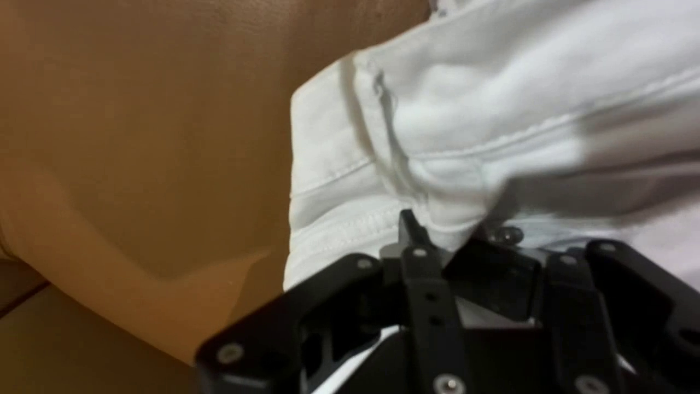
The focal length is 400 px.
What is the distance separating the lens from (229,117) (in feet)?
0.662

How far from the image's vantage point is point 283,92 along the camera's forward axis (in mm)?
186

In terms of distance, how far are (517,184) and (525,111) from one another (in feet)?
0.079

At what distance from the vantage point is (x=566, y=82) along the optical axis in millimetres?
117

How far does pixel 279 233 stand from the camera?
0.745 feet

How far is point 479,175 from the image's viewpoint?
0.134 m

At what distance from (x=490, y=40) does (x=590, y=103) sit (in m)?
0.034

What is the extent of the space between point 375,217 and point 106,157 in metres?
0.184

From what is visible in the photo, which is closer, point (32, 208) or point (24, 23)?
point (24, 23)

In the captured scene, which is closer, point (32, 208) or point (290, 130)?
point (290, 130)

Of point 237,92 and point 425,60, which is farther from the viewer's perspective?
point 237,92

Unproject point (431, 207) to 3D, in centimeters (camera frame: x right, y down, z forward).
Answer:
(2.8, 0.3, 14.0)

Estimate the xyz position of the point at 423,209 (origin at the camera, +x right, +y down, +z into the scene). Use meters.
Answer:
(0.025, 0.004, 0.144)

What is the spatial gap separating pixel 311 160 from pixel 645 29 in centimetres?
11.6

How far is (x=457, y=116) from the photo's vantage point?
129mm

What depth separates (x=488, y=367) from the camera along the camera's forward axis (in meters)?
0.083

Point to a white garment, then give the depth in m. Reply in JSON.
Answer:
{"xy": [465, 120], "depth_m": 0.128}

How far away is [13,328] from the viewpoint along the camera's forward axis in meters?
0.393
